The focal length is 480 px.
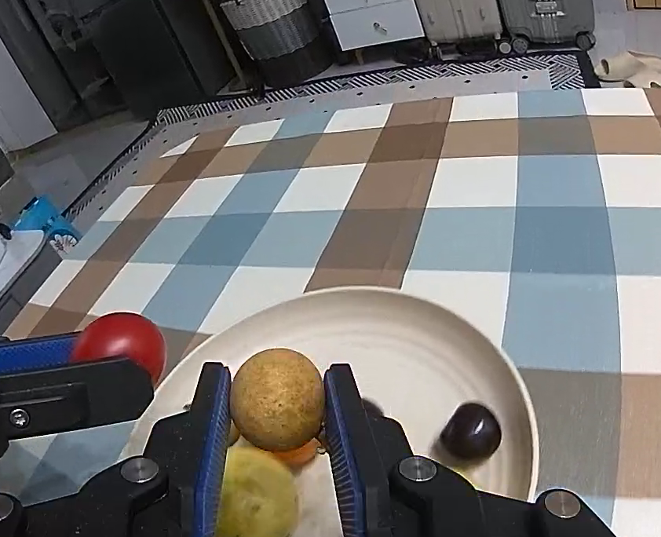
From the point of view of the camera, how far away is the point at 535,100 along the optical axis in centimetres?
45.7

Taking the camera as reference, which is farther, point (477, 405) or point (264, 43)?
point (264, 43)

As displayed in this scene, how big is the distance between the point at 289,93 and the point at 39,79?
206.7 cm

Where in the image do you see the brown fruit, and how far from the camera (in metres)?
(278,400), 0.119 metres

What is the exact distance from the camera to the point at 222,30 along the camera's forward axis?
2.231 m

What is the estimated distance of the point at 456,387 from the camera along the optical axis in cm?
24.6

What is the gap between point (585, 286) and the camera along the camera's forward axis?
0.903ft

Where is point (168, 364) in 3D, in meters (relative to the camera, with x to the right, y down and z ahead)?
(-0.122, 0.074, 0.347)

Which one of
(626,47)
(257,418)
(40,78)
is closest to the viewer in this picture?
(257,418)

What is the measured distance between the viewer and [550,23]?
62.90 inches

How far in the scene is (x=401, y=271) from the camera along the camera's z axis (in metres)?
0.338

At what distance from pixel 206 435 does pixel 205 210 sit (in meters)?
0.435

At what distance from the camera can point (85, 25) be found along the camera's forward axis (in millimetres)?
2257

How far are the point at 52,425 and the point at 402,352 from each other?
20.7 centimetres

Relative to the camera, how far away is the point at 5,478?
0.949ft

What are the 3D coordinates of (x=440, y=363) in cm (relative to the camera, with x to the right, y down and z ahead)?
(6.2, 5.2, 25.9)

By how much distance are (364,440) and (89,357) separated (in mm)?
87
